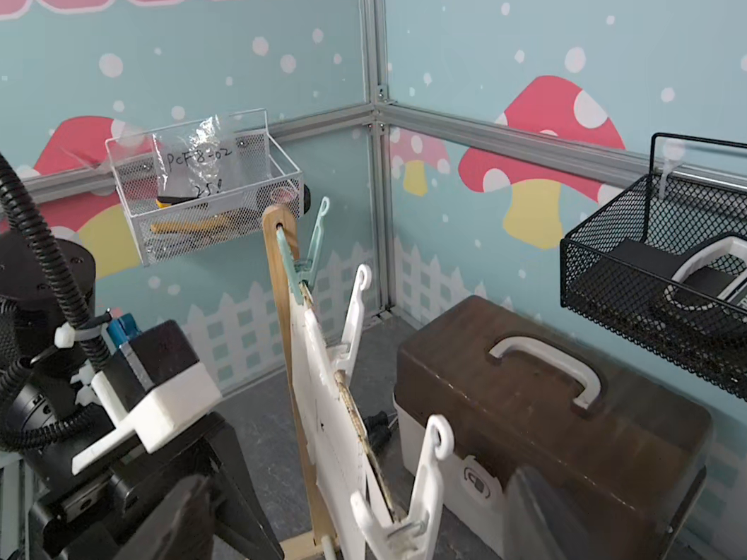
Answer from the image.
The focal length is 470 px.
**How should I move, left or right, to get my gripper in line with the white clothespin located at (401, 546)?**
right

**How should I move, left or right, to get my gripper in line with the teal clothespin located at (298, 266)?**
left

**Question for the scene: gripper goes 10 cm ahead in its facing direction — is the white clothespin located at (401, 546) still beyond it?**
no

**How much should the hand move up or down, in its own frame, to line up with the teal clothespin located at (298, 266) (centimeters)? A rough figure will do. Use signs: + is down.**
8

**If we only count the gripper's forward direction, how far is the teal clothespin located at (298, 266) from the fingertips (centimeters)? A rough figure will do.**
24

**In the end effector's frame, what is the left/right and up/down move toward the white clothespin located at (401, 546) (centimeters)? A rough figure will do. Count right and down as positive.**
(2, 9)

